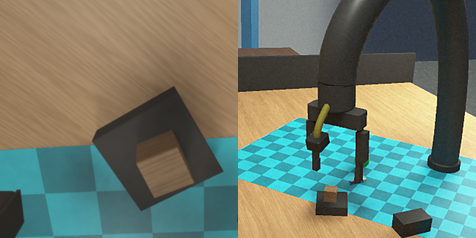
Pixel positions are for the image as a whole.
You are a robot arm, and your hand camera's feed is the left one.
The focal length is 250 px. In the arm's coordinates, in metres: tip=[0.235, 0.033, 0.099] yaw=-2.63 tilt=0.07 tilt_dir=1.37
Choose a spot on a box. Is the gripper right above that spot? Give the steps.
Box: pixel (147, 127)
Spot straight below the gripper: (134, 137)
Offset right in the image ≈ 0.009 m
Offset up in the image ≈ 0.008 m
Image right, in the arm's axes = (cos(yaw), sin(yaw)) = (cos(-2.63), sin(-2.63)) = (-0.872, -0.490)
Image up, in the arm's axes = (-sin(yaw), cos(yaw)) = (0.490, -0.872)
Move = offset right × image right + offset up × image up = 0.009 × (-0.872, -0.490) + 0.008 × (0.490, -0.872) = (-0.004, -0.011) m
Target = tip + move = (0.235, 0.033) + (-0.004, -0.011) = (0.231, 0.022) m
Distance to move = √((-0.004)² + (-0.011)²) = 0.012 m
Lined up (within 0.02 m)? 0.012 < 0.02, so yes
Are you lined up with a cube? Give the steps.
Cube: pixel (163, 164)
Spot straight below the gripper: (134, 137)
Offset right in the image ≈ 0.018 m
Offset up in the image ≈ -0.005 m
Image right, in the arm's axes = (cos(yaw), sin(yaw)) = (cos(-2.63), sin(-2.63)) = (-0.872, -0.490)
Image up, in the arm's axes = (-sin(yaw), cos(yaw)) = (0.490, -0.872)
Move = offset right × image right + offset up × image up = 0.018 × (-0.872, -0.490) + (-0.005) × (0.490, -0.872) = (-0.018, -0.004) m
Target = tip + move = (0.235, 0.033) + (-0.018, -0.004) = (0.217, 0.029) m
Distance to move = √((-0.018)² + (-0.004)²) = 0.018 m
Lined up (within 0.02 m)? 0.018 < 0.02, so yes
